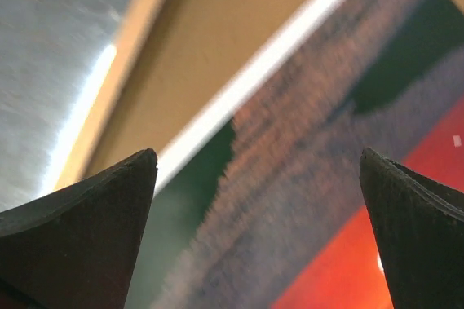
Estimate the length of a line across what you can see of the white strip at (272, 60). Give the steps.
Real size ≈ 2.2 cm
Edges: (260, 48), (279, 67)
Apparent size = √((279 − 260)² + (67 − 48)²) = 27 px
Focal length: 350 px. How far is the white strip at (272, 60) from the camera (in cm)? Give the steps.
Depth = focal length × real size ÷ apparent size = 350 × 2.2 ÷ 27 = 28.5 cm
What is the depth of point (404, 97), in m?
0.301
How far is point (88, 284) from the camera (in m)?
0.091
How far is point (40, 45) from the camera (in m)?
0.266
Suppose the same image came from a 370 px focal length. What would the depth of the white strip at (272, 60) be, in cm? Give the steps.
Depth = focal length × real size ÷ apparent size = 370 × 2.2 ÷ 27 = 30.1 cm
